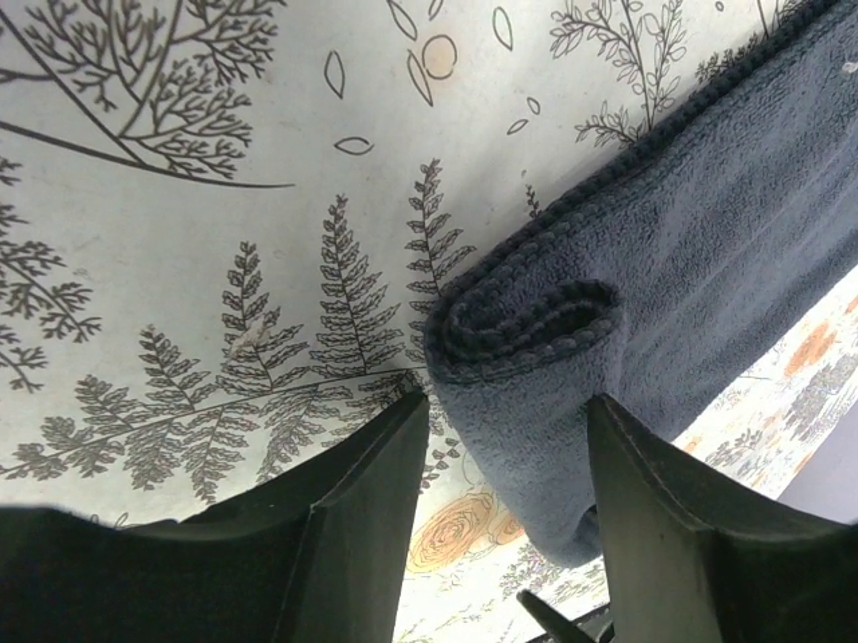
Are you pointing at the dark grey-blue cloth towel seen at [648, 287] closely enough that the miss is under 2 cm?
No.
What is the forward (approach-axis) distance from the jaw tips to the dark grey-blue cloth towel? Roughly is fine.
4 cm along the approach axis.
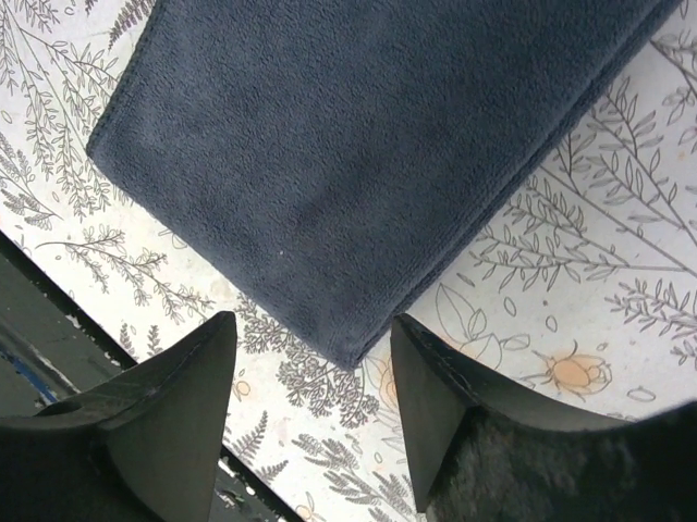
Are you pointing at the dark grey-blue cloth towel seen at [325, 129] closely enough that the miss is under 1 cm?
No.
What is the forward (approach-axis) distance from the jaw tips to the dark grey-blue cloth towel? Roughly is fine.
7 cm along the approach axis.
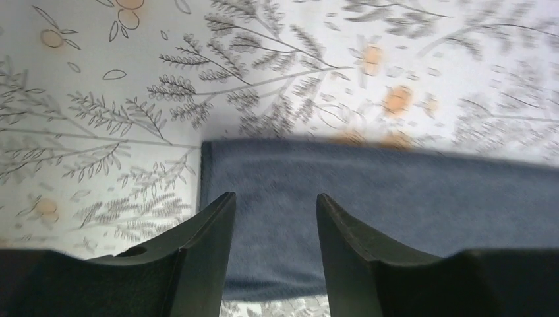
What is the forward (approach-axis) distance from the jaw tips to the floral-print covering? Roughly is fine.
5 cm along the approach axis.
